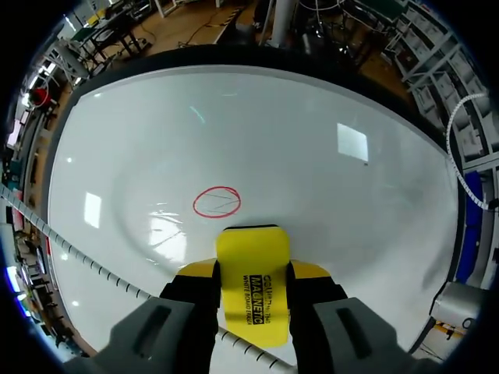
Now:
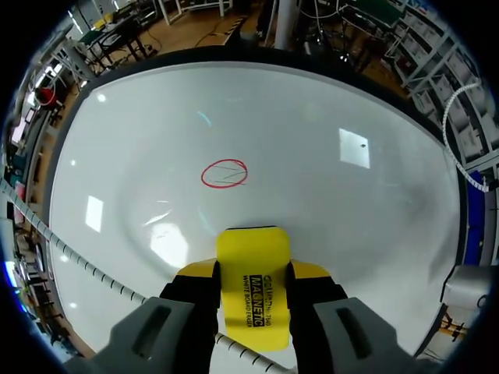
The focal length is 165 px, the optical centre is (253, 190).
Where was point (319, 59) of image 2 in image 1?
[318, 58]
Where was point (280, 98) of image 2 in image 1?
[277, 108]
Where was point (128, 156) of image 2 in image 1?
[125, 168]
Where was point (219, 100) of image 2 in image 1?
[214, 111]
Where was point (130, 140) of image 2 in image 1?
[126, 152]
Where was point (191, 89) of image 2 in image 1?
[185, 97]
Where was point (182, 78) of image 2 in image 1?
[176, 84]
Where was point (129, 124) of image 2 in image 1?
[124, 134]
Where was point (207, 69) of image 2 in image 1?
[202, 74]
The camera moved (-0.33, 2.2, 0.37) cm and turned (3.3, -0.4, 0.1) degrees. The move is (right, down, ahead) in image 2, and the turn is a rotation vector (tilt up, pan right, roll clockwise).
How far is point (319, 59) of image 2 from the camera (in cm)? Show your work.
Match in image 1: (318, 58)
Lens distortion: too large to triangulate
Depth ≈ 17.4 cm
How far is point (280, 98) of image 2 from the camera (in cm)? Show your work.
Match in image 1: (277, 108)
Lens distortion: too large to triangulate
Depth ≈ 15.4 cm
